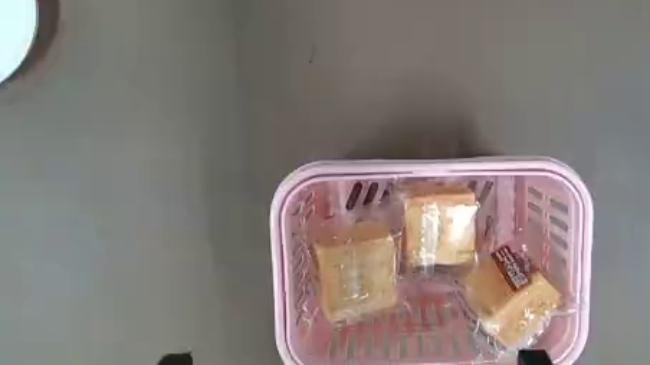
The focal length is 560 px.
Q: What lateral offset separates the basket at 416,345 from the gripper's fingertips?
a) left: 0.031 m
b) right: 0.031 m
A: b)
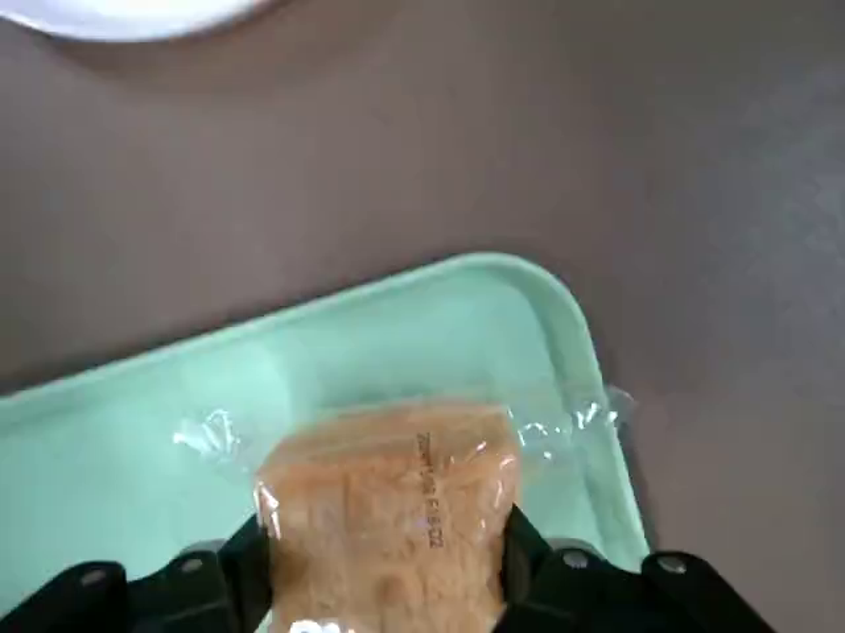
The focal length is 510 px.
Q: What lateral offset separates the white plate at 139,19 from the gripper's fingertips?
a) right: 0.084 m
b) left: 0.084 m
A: b)
